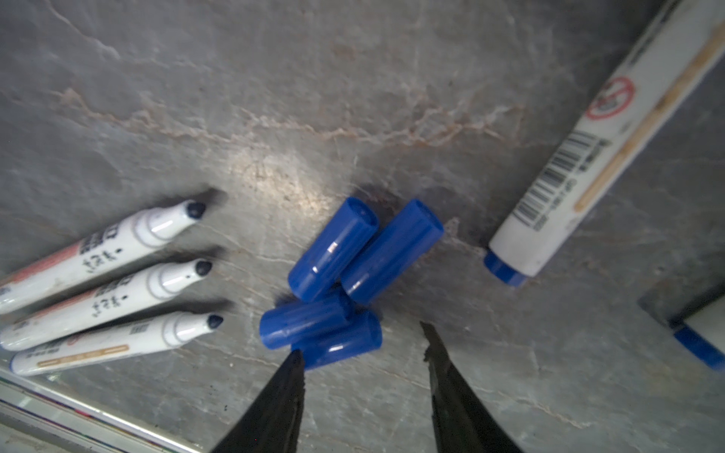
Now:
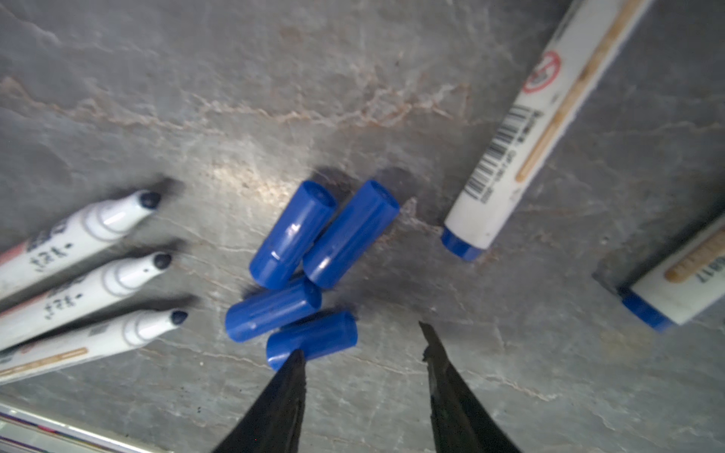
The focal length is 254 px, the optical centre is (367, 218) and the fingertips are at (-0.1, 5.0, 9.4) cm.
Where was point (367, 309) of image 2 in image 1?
[399, 325]
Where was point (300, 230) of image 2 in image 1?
[341, 246]
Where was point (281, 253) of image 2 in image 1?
[320, 267]
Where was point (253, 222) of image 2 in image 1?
[292, 234]
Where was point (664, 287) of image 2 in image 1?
[721, 323]
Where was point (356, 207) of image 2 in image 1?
[399, 226]
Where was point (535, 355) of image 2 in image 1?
[571, 382]
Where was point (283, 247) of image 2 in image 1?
[323, 261]
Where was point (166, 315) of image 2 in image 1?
[203, 318]
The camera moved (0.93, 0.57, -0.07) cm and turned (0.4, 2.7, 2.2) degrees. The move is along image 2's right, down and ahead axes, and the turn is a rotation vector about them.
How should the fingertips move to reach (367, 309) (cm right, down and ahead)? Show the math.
Same point in image 1: (399, 325)
Lens distortion: small
With the camera's turn undone = (399, 325) rotated by (-0.4, -2.7, -2.2) degrees = (391, 325)
Parallax in x = 391 − 367 = 24 px
Pixels from centre = 391 − 367 = 24 px
Depth = (focal length × move right − pixels from centre × move ahead) / parallax = (254 × 0.93 − 24 × (-0.07)) / 24 = (236.22 − (-1.68)) / 24 = 237.9 / 24 = 9.9 cm
Right of the camera ≈ 0.0 cm
Down from the camera ≈ 3.4 cm
Offset = (right, down, depth) − fingertips = (0.0, 3.4, 9.9) − (-0.1, 5.0, 9.4) = (0.1, -1.6, 0.5) cm
Would closing now pinch that exact spot? maybe
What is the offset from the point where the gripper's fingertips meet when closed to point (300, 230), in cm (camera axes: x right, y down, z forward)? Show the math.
Same point in image 1: (341, 246)
Lens distortion: small
With the camera's turn undone = (341, 246) rotated by (-0.4, -2.7, -2.2) degrees = (330, 249)
Parallax in x = 330 − 300 = 30 px
Pixels from centre = 330 − 367 = -37 px
Depth = (focal length × move right − pixels from centre × move ahead) / parallax = (254 × 0.93 − (-37) × (-0.07)) / 30 = (236.22 − 2.59) / 30 = 233.63 / 30 = 7.8 cm
Right of the camera = (x − centre x) × depth / focal length = (300 − 367) × 7.8 / 254 = -2.1 cm
Down from the camera = (y − centre y) × depth / focal length = (230 − 218) × 7.8 / 254 = 0.4 cm
Offset = (right, down, depth) − fingertips = (-2.1, 0.4, 7.8) − (-0.1, 5.0, 9.4) = (-2.0, -4.6, -1.6) cm
Would closing now pinch that exact spot? no
